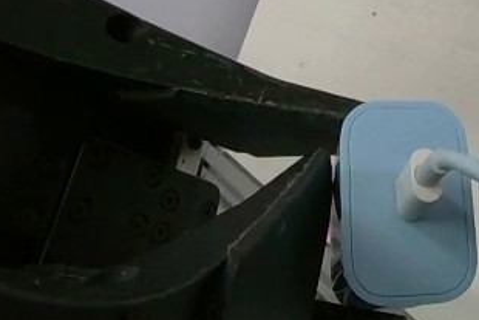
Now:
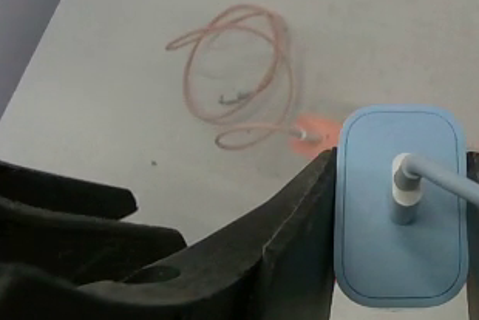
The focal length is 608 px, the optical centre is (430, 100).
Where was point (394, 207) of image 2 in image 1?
moved
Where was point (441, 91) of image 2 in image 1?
out of view
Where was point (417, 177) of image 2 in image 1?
moved
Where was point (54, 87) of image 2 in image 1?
out of view
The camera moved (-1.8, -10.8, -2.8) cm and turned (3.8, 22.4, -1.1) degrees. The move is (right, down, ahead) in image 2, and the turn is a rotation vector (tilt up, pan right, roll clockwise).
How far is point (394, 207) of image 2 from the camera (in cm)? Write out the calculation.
Same point in image 1: it moved, so can't triangulate
Depth by eye ≈ 11.8 cm
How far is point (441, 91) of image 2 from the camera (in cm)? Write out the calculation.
Same point in image 1: out of view, so can't triangulate
Depth by eye ≈ 45.3 cm
